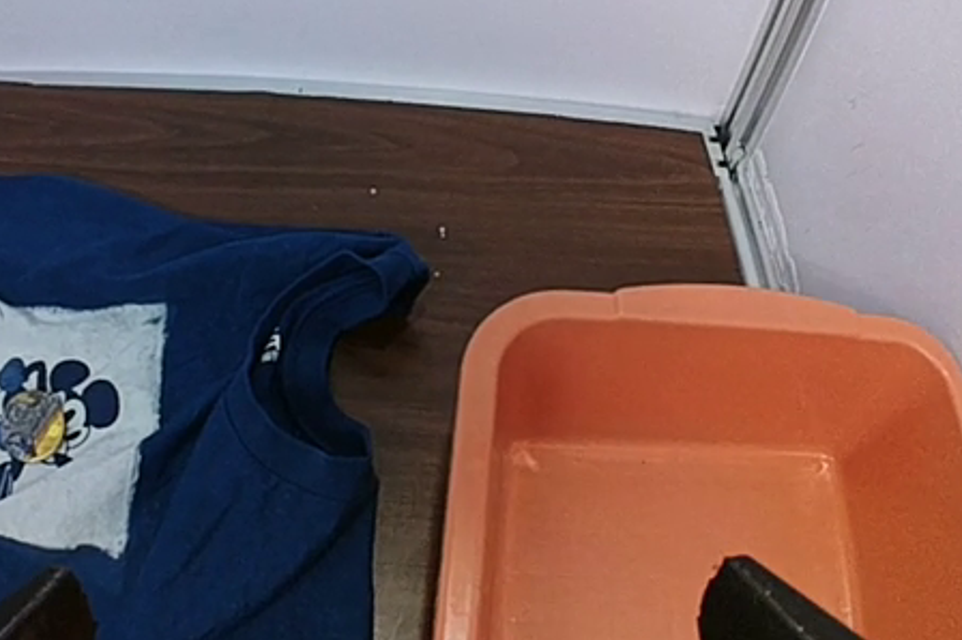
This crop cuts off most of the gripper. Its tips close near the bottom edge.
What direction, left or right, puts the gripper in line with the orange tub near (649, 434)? Easy: right.
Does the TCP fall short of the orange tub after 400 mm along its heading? no
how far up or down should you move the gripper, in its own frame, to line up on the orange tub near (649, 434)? Move 174 mm down.
